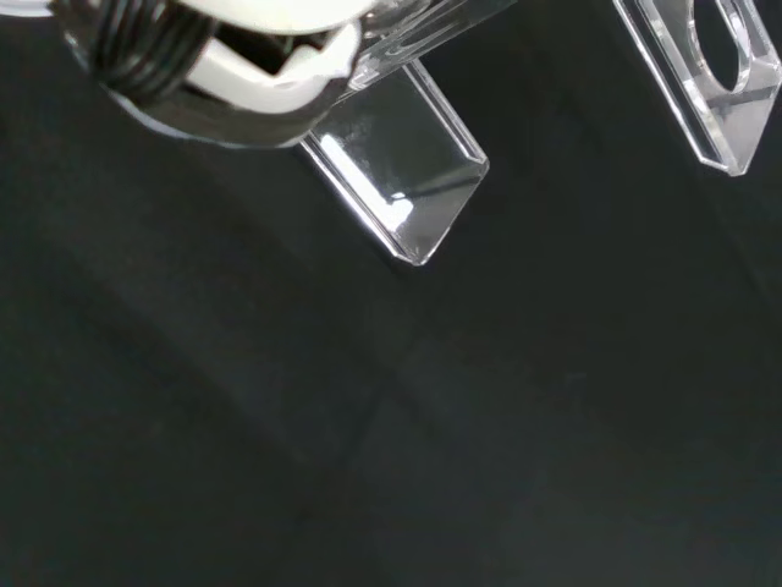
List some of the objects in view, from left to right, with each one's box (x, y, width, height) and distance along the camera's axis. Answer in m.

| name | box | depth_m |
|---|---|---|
| clear acrylic stand | [303, 0, 211, 265] | 0.414 |
| clear acrylic stand | [615, 0, 167, 176] | 0.284 |

